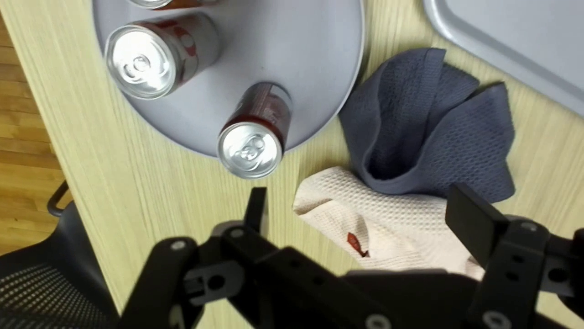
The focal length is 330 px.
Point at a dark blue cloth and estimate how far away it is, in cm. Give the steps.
Location: (447, 121)
Endpoints: (339, 115), (513, 129)
Size in pixels = √((513 - 339)² + (129 - 115)²) = 175 px
Physical size ≈ 17.3 cm
Distance = focal length · physical size / size in pixels = 330 · 17.3 / 175 = 32.6 cm
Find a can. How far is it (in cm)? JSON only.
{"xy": [163, 48], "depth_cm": 23.9}
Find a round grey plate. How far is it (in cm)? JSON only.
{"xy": [294, 40], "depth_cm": 32.8}
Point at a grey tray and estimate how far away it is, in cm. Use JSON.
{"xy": [522, 33], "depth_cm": 30.8}
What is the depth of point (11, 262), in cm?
72.1
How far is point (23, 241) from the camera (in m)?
1.54
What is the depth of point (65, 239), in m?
0.87
